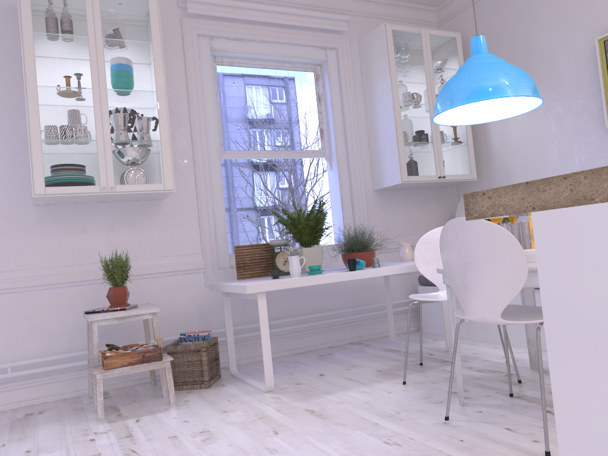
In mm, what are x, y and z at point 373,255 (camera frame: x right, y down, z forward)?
(475, 185, 3614)

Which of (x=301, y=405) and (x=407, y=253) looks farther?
(x=407, y=253)

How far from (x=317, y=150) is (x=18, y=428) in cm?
293

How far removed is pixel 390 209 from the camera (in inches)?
182

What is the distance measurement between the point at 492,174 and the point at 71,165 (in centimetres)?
335

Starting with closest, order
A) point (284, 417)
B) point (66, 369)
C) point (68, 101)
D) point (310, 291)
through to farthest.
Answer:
1. point (284, 417)
2. point (68, 101)
3. point (66, 369)
4. point (310, 291)

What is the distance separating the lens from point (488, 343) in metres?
3.70

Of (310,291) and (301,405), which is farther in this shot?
(310,291)

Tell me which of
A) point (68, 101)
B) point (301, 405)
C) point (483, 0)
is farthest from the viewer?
point (483, 0)

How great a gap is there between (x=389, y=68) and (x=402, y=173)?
0.86 meters

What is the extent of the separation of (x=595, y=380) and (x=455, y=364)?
1.84 meters

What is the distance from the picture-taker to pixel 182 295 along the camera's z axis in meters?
3.75

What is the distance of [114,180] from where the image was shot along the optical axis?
323cm

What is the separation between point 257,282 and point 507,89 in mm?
1647

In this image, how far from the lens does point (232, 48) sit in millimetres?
4114

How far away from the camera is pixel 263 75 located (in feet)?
14.2

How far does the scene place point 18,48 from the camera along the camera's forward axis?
3410 millimetres

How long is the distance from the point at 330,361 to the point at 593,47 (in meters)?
2.86

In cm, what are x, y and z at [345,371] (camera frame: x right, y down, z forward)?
(26, 90, 327)

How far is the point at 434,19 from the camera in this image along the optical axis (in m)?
5.01

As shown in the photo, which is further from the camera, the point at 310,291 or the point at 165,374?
the point at 310,291

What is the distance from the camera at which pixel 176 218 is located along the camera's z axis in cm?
377

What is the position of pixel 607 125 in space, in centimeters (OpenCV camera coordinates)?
(205, -69, 356)
